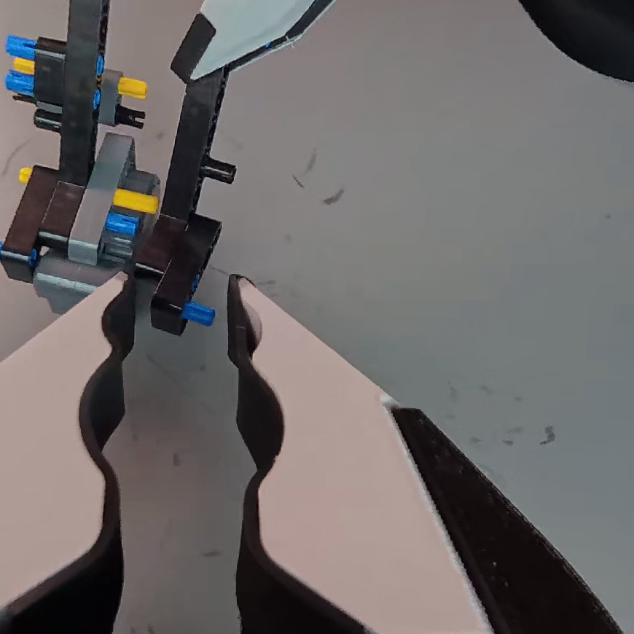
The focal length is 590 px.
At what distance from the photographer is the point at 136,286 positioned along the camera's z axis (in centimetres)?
15.5

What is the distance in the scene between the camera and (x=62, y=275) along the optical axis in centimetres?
14.4

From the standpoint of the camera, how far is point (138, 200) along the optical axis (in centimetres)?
15.2

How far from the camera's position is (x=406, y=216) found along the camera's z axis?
223 millimetres

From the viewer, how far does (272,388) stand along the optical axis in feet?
0.324

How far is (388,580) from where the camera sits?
0.070 meters
